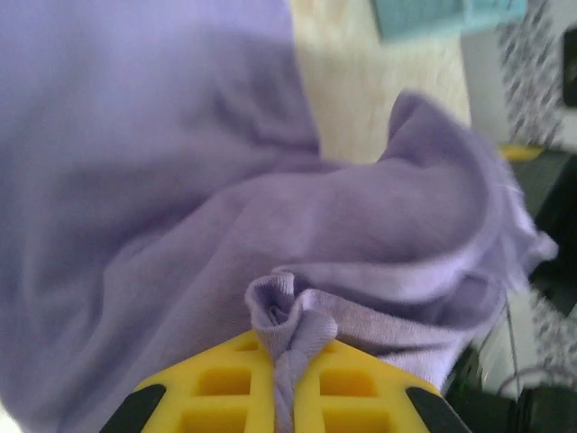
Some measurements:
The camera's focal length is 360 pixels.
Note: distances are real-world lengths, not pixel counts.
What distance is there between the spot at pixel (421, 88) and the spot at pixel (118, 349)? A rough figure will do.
It comes to 42 centimeters.
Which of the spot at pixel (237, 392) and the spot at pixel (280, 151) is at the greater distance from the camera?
The spot at pixel (280, 151) lies farther out.
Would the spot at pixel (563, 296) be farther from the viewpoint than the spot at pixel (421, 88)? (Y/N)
N
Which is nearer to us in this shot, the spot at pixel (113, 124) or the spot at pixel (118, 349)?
The spot at pixel (118, 349) is closest.
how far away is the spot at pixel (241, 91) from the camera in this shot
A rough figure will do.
The depth is 22 centimeters.
